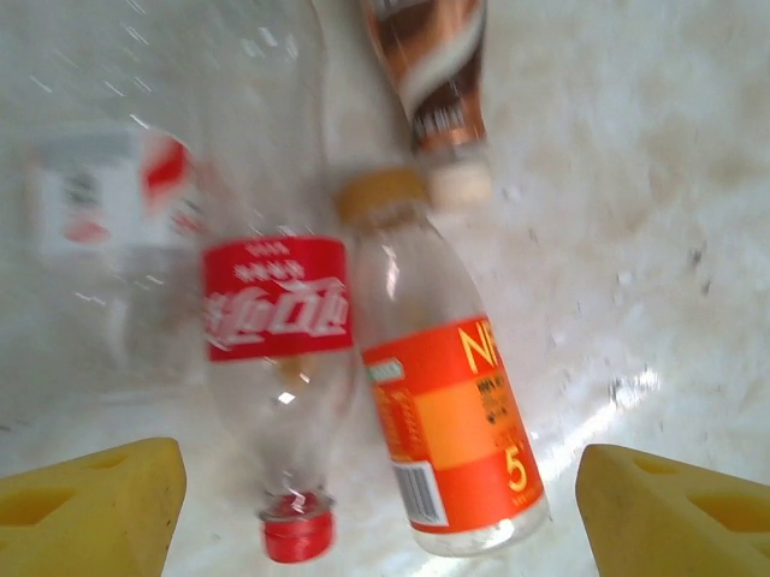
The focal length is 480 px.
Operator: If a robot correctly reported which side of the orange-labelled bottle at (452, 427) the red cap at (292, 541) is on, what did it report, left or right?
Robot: left
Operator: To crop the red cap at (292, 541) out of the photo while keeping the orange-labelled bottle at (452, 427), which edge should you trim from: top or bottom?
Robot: bottom
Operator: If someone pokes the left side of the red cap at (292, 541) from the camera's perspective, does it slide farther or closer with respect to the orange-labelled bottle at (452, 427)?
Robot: closer
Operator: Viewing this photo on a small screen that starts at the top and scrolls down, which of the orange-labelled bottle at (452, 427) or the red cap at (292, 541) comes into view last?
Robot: the red cap
